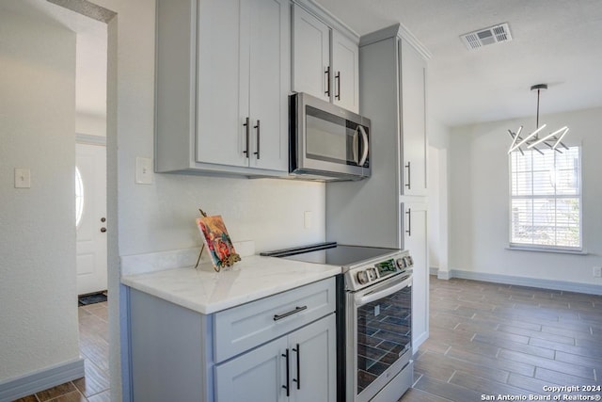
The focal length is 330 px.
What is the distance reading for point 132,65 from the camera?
158 centimetres

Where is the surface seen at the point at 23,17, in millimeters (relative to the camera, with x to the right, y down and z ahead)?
(-1785, -1182, 2158)

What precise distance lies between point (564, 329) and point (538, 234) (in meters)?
1.97

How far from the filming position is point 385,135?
8.01ft

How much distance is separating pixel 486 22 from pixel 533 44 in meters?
0.62

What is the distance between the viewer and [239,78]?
1604 millimetres

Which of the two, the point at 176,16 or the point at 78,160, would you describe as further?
the point at 78,160

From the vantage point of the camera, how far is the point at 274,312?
1316 mm

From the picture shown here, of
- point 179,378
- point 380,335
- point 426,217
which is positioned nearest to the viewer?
point 179,378

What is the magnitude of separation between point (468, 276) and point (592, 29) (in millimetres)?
3892

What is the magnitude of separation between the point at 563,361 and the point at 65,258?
12.4ft

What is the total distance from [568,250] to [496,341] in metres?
2.55

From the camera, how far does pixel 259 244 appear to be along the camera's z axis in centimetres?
214

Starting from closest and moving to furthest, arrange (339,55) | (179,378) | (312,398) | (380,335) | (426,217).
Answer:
1. (179,378)
2. (312,398)
3. (380,335)
4. (339,55)
5. (426,217)

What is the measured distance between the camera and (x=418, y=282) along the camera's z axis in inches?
106

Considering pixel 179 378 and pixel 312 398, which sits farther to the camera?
pixel 312 398

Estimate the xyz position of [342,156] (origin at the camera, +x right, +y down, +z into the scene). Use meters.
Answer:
(0.27, -0.29, 2.17)

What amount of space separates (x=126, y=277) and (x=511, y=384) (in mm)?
2508

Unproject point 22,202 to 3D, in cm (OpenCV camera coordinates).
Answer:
(-182, 1, 219)

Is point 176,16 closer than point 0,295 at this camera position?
Yes

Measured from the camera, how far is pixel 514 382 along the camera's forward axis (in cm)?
230

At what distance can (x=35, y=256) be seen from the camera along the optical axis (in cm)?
222

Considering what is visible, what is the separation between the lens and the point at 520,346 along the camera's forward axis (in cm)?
286
